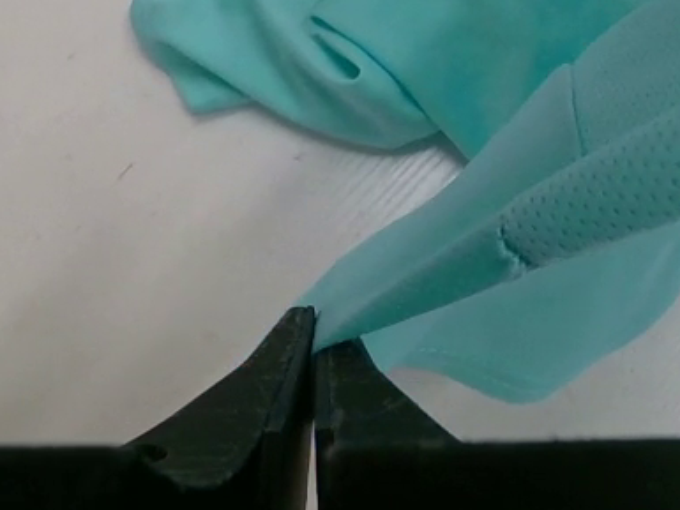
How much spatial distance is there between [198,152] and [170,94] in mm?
32

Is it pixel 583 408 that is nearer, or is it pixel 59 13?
pixel 583 408

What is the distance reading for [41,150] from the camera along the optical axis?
333mm

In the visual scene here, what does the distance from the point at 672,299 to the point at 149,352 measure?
0.748 feet

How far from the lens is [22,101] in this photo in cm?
33.7

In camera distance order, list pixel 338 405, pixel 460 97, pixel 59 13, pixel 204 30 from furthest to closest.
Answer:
pixel 59 13 → pixel 204 30 → pixel 460 97 → pixel 338 405

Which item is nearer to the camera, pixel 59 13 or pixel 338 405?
pixel 338 405

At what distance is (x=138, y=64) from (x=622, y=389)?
0.863 ft

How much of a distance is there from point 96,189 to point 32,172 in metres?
0.035

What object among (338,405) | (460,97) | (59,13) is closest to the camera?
(338,405)

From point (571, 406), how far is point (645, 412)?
0.030 metres

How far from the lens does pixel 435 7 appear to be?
0.922ft

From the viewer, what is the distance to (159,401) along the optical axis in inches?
12.33

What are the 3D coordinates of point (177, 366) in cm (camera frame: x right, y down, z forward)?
(-7.4, 5.0, 31.3)

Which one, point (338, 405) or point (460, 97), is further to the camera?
point (460, 97)

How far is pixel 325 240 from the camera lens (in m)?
0.309

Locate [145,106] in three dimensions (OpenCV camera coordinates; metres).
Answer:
(-0.092, -0.070, 0.327)

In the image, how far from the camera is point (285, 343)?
12.0 cm

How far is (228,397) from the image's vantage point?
9.5 cm

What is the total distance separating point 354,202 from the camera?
0.309 m

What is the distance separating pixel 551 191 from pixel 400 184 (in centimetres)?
20.9

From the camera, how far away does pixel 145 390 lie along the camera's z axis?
314 millimetres

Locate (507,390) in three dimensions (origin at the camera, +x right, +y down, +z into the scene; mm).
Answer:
(69, 56, 285)
